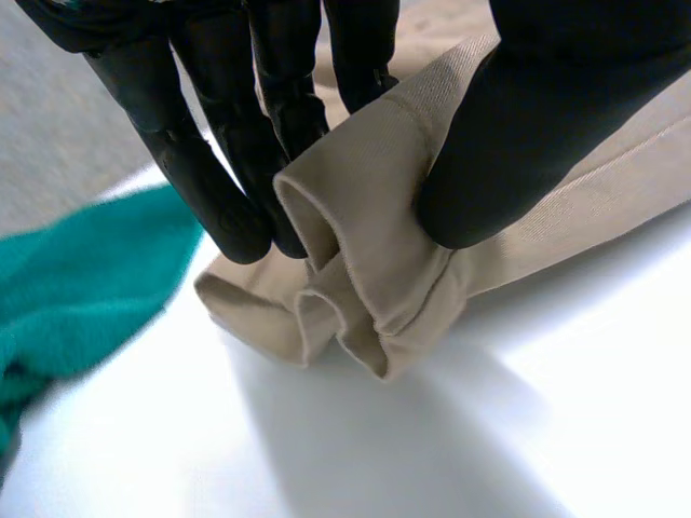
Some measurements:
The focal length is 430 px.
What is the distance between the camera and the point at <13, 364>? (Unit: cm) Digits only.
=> 22.1
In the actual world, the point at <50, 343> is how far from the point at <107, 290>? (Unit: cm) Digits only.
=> 7.9
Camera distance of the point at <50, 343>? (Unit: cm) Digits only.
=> 23.2
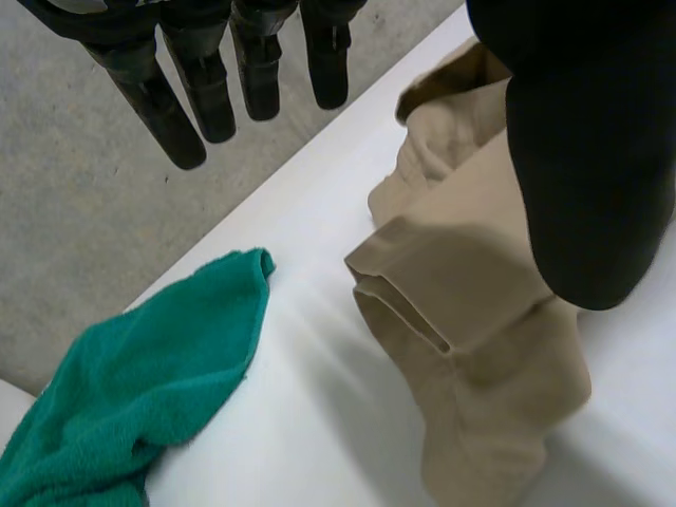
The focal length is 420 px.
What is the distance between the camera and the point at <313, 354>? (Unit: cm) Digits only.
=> 29.3
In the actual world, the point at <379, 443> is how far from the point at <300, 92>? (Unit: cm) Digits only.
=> 56.3
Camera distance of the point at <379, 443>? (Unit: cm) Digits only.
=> 21.7
